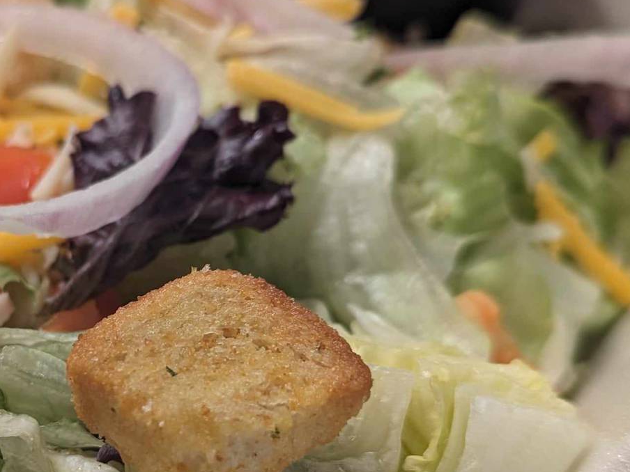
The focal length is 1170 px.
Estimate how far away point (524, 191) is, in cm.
16.4
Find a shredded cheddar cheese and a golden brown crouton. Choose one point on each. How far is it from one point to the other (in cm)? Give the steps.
Shredded cheddar cheese: pixel (307, 98), depth ~ 15.8 cm
Golden brown crouton: pixel (214, 385), depth ~ 10.4 cm
Difference across the image ~ 4.0 cm
Depth difference = 15.8 - 10.4 = 5.4 cm
Distance = sqrt(difference across the image**2 + depth difference**2) = sqrt(4.0**2 + 5.4**2) = 6.7 cm
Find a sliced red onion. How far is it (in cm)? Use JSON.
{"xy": [33, 38], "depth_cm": 15.9}
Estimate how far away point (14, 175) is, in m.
0.140
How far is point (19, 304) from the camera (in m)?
0.137
